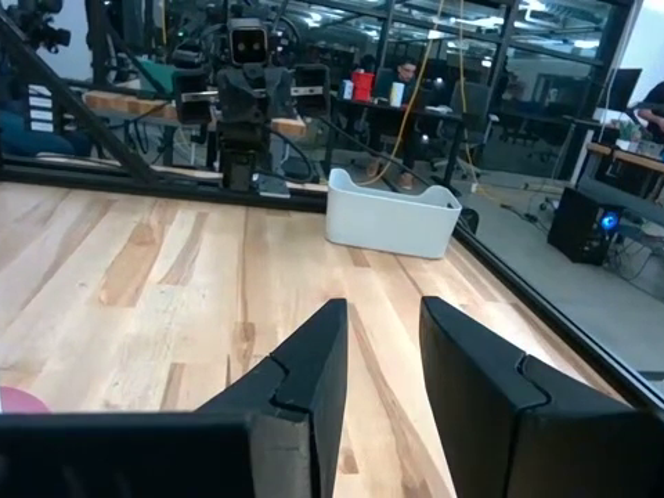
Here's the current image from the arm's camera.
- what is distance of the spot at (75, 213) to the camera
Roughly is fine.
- That's 0.6 meters.
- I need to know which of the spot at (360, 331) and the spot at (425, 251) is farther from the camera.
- That's the spot at (425, 251).
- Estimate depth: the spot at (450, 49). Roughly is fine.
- About 4.3 meters.
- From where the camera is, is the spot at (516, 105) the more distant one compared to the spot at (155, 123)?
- Yes.
